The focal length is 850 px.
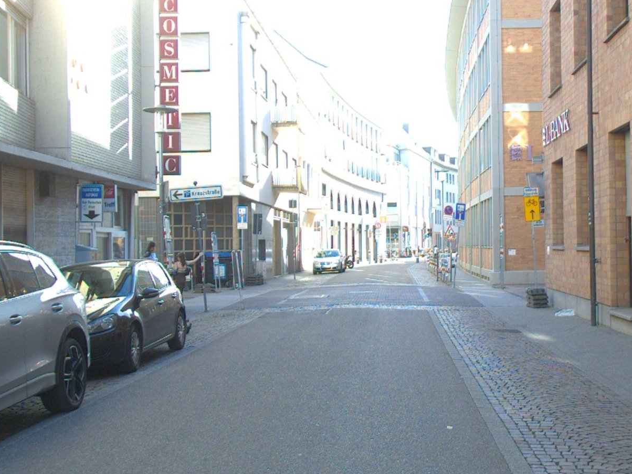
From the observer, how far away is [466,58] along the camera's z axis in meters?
46.7

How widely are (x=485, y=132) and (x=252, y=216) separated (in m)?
11.0

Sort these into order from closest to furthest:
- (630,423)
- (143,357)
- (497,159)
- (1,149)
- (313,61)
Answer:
(630,423), (143,357), (1,149), (497,159), (313,61)

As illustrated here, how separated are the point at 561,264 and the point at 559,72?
481 centimetres

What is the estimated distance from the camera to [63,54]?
55.7 feet

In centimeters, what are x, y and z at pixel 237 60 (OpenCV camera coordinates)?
(-317, -681, 3475)

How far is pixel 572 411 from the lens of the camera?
800cm

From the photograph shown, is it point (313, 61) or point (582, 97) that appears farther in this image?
point (313, 61)

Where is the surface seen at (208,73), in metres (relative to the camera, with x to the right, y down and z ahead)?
(-4.35, -6.30, 34.86)

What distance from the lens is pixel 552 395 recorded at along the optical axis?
29.2 feet

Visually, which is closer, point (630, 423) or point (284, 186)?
point (630, 423)

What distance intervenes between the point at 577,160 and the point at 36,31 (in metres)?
11.6

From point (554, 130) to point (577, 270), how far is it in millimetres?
3989

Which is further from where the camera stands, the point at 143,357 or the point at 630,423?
the point at 143,357

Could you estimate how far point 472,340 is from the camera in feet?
46.6

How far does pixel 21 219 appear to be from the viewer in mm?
16453

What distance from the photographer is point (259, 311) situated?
21.8m

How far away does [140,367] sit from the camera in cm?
1164

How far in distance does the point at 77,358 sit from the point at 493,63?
91.1 feet

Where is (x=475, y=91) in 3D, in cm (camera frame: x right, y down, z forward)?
(787, -689, 4143)

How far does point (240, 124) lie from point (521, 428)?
94.3 feet

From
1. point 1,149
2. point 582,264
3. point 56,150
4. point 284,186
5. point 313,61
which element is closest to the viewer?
point 1,149

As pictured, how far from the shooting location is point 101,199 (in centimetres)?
1789
